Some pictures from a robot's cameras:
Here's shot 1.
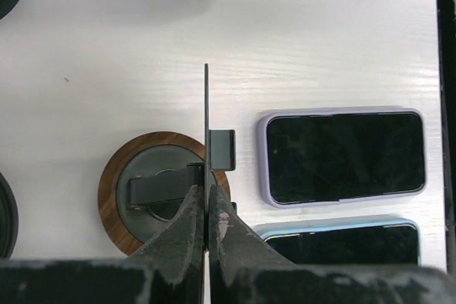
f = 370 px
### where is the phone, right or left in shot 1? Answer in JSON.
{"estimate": "right"}

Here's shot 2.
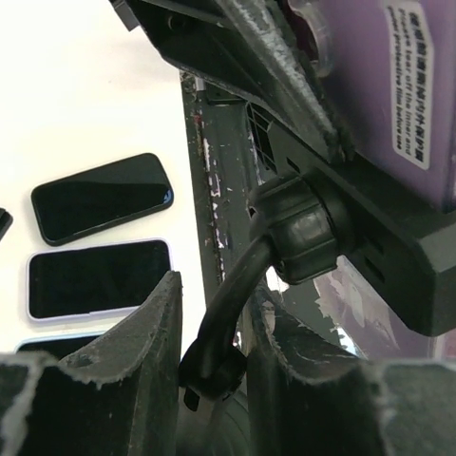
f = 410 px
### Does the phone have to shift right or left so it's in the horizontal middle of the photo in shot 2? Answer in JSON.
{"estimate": "right"}

